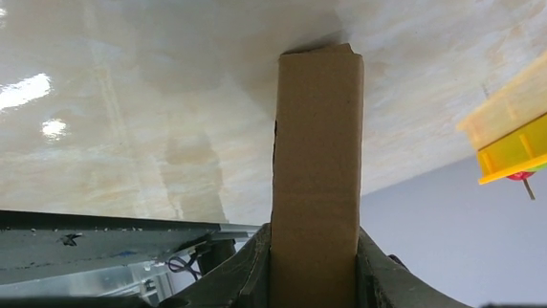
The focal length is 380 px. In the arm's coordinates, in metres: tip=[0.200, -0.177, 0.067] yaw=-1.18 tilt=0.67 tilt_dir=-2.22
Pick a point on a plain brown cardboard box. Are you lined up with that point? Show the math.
Plain brown cardboard box: pixel (319, 104)
Where the gripper would land, going straight down: (263, 107)
Error right in the picture ≈ 0.017 m
Error up in the picture ≈ 0.041 m
Picture right, in the arm's axes = (cos(yaw), sin(yaw)) = (cos(-1.18), sin(-1.18)) = (0.381, -0.925)
Picture up, in the arm's axes = (-sin(yaw), cos(yaw)) = (0.925, 0.381)
Move = error right × picture right + error up × picture up = 0.017 × (0.381, -0.925) + 0.041 × (0.925, 0.381) = (0.044, 0.000) m
Target = tip + move = (0.200, -0.177) + (0.044, 0.000) = (0.244, -0.177) m
Length of the move = √(0.044² + 0.000²) = 0.044 m
Lined up (within 0.02 m)? 0.044 ≥ 0.02, so no
